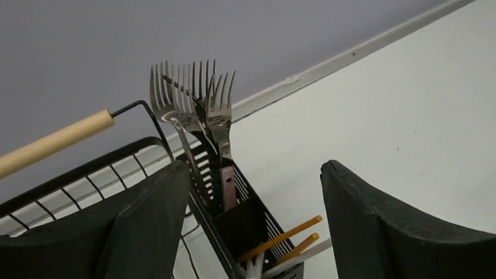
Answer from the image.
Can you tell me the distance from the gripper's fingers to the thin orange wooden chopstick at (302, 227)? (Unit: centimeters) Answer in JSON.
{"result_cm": 12.1}
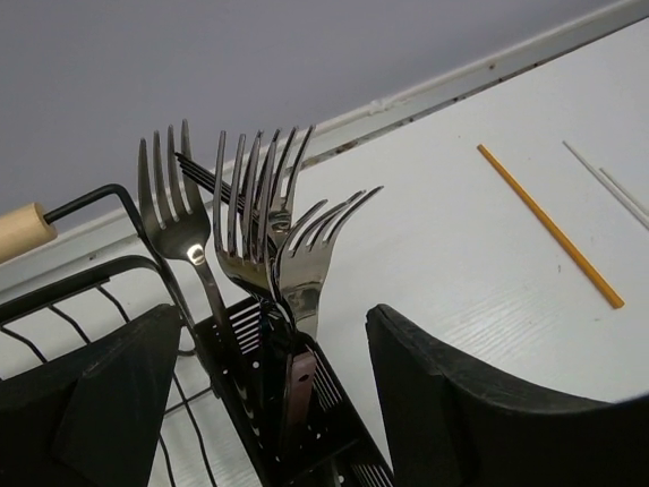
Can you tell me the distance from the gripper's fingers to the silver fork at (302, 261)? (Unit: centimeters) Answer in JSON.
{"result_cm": 2.8}
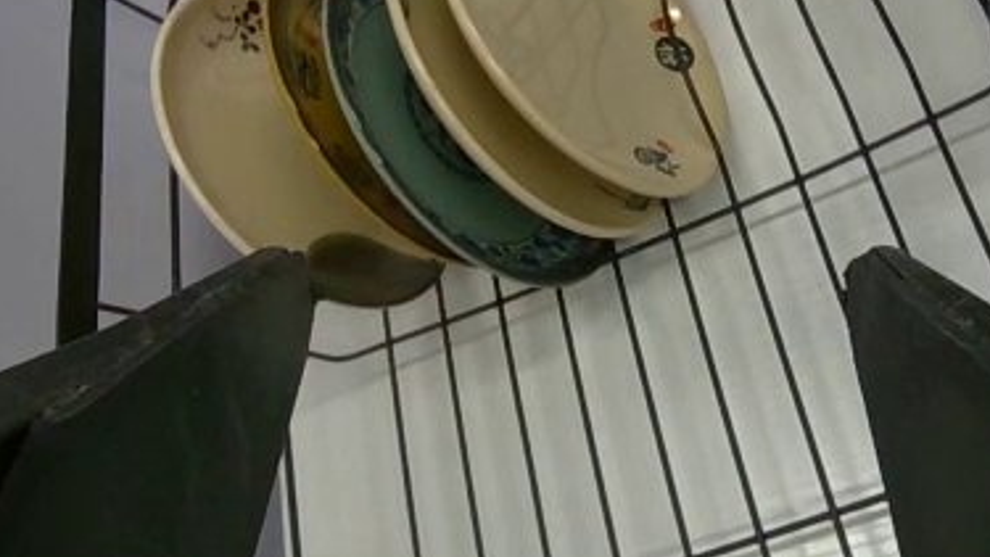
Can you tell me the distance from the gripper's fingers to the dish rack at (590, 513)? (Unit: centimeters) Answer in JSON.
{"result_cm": 26.9}
